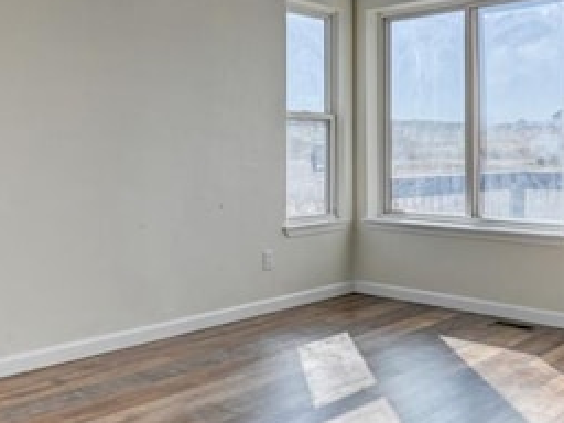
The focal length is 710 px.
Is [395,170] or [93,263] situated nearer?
[93,263]

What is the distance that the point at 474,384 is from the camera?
126 inches

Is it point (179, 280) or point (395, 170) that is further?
point (395, 170)

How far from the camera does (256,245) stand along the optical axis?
4544mm

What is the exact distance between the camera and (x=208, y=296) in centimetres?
431

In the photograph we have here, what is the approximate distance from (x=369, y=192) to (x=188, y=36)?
179cm

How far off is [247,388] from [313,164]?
2078 mm

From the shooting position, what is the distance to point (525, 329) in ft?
13.4

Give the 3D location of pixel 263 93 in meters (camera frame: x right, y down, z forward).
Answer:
(-0.11, -0.76, 4.50)

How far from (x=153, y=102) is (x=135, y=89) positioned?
0.13 m

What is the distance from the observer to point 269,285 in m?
4.66

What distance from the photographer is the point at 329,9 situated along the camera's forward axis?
16.0 feet

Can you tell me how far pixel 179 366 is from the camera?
361 centimetres

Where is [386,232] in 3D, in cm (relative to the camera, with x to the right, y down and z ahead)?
(75, 14, 500)

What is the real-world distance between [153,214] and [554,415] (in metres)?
2.28

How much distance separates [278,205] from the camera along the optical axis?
4.66m

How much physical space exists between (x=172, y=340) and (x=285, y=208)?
1.16 m

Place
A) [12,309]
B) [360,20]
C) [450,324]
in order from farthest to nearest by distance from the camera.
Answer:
[360,20] → [450,324] → [12,309]

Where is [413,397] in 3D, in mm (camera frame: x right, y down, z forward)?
(567, 782, 3069)

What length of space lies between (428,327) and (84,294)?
1.92 m

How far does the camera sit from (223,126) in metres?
4.29

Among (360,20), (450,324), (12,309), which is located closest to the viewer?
(12,309)

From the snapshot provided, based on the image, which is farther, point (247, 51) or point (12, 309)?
point (247, 51)
